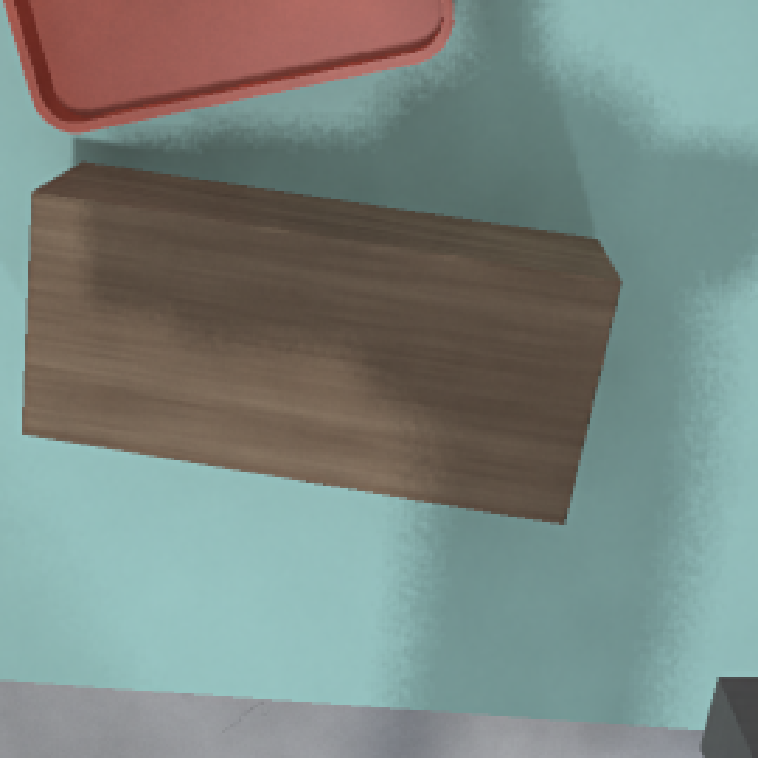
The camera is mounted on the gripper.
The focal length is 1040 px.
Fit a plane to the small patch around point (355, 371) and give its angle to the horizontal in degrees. 0
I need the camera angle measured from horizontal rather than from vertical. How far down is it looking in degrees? 67
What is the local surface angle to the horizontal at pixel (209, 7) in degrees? 0
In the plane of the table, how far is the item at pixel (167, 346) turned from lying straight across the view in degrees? 9
